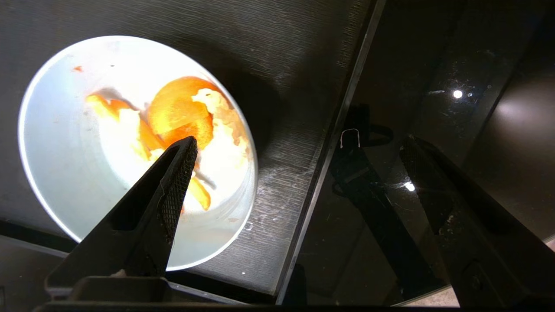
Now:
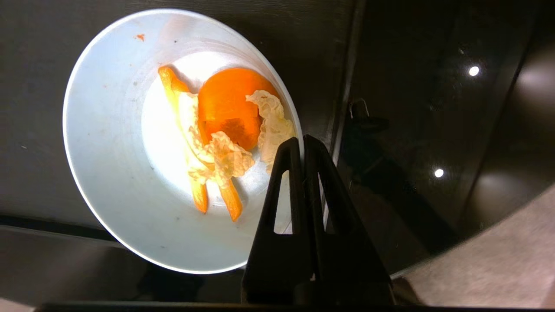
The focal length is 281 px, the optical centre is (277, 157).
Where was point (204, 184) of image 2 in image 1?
hidden
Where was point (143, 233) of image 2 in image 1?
hidden
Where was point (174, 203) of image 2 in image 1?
hidden
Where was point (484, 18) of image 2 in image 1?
[474, 42]
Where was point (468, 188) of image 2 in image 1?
hidden
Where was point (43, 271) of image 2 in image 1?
out of view
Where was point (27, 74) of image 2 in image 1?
out of view
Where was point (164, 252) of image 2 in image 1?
hidden
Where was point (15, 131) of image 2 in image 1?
out of view
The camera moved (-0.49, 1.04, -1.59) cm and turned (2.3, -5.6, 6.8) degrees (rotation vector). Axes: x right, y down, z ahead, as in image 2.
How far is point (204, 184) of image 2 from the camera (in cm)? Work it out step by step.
Match in image 1: hidden, so can't triangulate
Estimated depth ≈ 17.1 cm
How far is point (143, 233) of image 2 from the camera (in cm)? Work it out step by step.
Match in image 1: hidden, so can't triangulate
Estimated depth ≈ 15.3 cm
